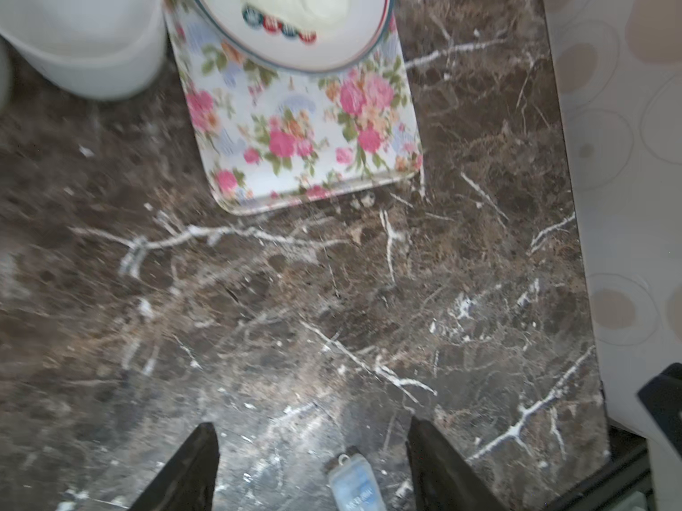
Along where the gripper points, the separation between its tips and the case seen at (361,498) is 9.8 cm.
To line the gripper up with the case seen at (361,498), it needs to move 4.6 cm right.
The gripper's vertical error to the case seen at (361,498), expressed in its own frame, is 21.8 cm down.
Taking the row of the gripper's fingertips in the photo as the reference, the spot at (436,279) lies above it.
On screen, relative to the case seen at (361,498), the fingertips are higher.
